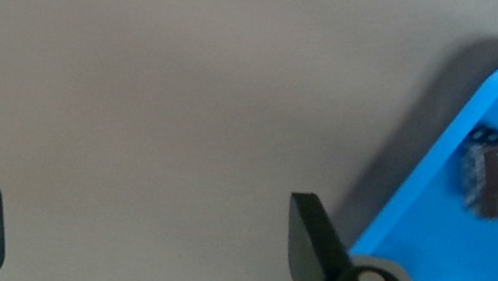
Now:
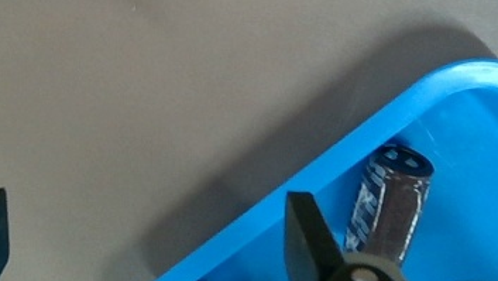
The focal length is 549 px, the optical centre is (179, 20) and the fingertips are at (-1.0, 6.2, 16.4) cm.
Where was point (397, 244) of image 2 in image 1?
out of view
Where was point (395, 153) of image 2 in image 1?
[480, 132]
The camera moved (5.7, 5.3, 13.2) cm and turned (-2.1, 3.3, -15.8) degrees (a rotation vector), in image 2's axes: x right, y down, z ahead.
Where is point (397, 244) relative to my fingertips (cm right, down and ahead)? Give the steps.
Same point in image 1: out of view, so can't triangulate
Depth by eye: about 26.1 cm
Right of the camera: about 10.5 cm
Down from the camera: about 10.8 cm
From the fingertips = (right, down, depth) - fingertips = (10.5, 10.8, 26.1) - (-1.0, 6.2, 16.4) = (11.5, 4.6, 9.7) cm
Would closing now pinch that exact spot? no
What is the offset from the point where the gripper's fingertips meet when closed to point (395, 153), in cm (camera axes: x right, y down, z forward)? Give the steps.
Same point in image 1: (480, 132)
Lens distortion: small, but the parallax is too slight for a reliable depth
Depth by eye: about 26.8 cm
Right of the camera = (x - centre x) * depth / focal length = (395 - 179) * 26.8 / 549 = 10.5 cm
Down from the camera = (y - centre y) * depth / focal length = (153 - 20) * 26.8 / 549 = 6.5 cm
From the fingertips = (right, down, depth) - fingertips = (10.5, 6.5, 26.8) - (-1.0, 6.2, 16.4) = (11.5, 0.3, 10.4) cm
Would closing now pinch that exact spot? no
